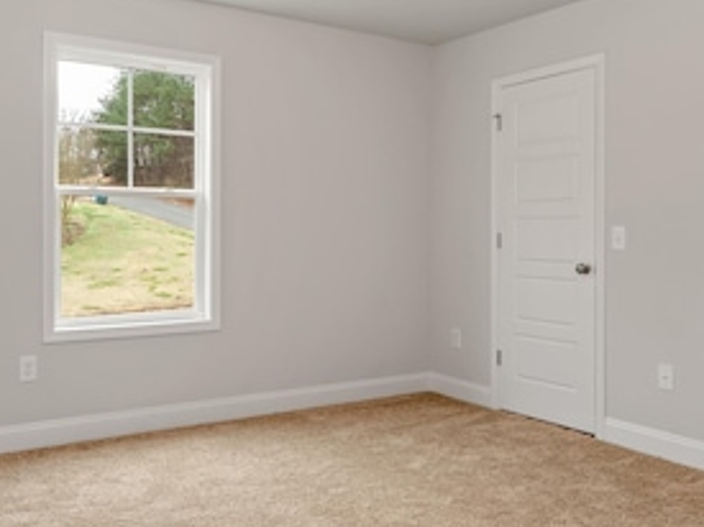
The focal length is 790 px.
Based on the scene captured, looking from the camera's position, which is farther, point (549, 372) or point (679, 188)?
point (549, 372)

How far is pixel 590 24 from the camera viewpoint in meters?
4.51

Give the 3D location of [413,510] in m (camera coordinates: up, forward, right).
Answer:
(-1.03, 3.37, 0.25)

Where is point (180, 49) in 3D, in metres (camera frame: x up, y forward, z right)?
(1.26, 4.54, -1.01)

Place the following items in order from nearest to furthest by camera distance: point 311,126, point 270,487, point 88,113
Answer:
1. point 270,487
2. point 88,113
3. point 311,126

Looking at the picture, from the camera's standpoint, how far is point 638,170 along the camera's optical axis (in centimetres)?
428

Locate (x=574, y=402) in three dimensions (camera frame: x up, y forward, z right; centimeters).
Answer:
(-80, 467, 128)

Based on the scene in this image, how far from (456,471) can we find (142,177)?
2.39m

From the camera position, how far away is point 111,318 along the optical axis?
4487mm

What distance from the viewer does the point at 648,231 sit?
424 centimetres

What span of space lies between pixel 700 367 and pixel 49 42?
12.3ft

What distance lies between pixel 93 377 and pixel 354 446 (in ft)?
4.84

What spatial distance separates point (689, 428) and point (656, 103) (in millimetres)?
1669

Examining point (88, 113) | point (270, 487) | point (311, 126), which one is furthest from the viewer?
point (311, 126)

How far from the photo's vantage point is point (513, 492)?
11.9 feet

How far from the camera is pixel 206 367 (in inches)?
186

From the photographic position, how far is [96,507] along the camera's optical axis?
3.33m

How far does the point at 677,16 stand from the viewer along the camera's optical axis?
4.06 meters

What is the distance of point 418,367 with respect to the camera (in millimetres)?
5699

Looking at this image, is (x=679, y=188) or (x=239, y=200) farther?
(x=239, y=200)

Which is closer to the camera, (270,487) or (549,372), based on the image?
(270,487)

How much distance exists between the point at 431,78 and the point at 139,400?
301 centimetres

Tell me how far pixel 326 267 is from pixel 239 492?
197cm
